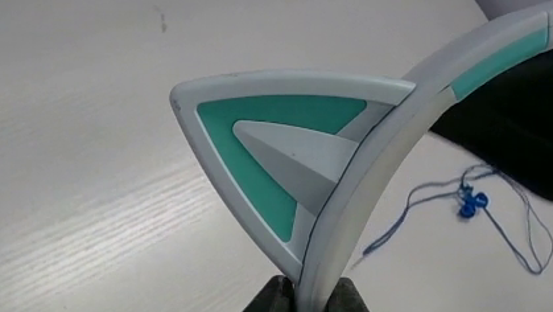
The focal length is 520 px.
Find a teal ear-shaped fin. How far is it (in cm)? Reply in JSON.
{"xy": [272, 136], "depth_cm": 11.1}
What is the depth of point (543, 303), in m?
0.581
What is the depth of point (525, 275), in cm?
58.3
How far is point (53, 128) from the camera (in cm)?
38.2
